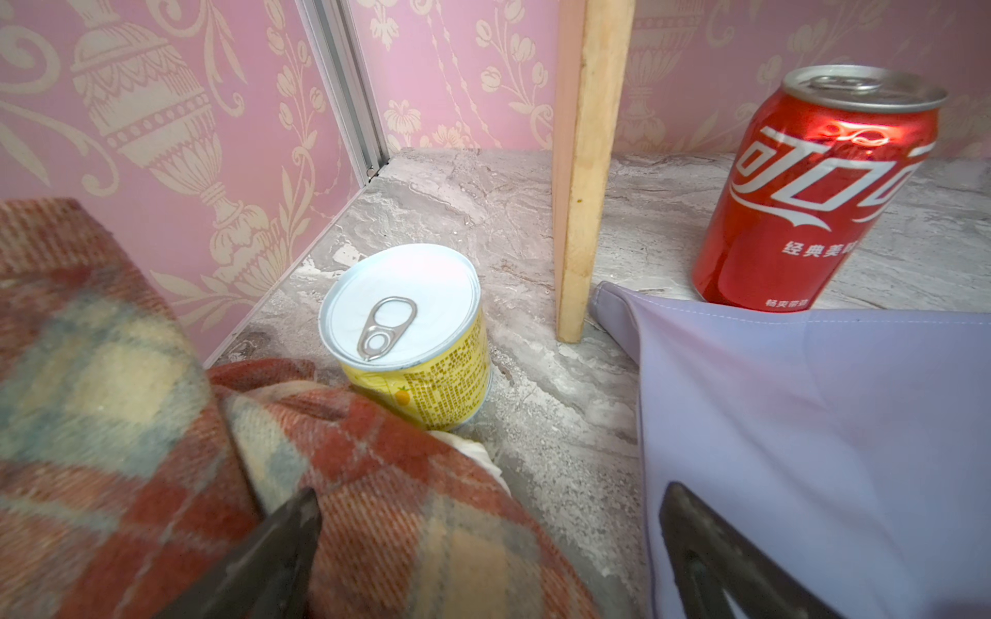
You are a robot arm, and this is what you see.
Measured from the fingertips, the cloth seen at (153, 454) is 9 centimetres away.
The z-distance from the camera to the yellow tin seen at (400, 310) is 16 centimetres.
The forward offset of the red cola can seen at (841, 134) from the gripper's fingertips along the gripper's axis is 9 centimetres.
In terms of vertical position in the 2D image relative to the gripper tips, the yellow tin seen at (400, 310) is further up.
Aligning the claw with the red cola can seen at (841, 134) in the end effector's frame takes 14 centimetres right and 8 centimetres up.
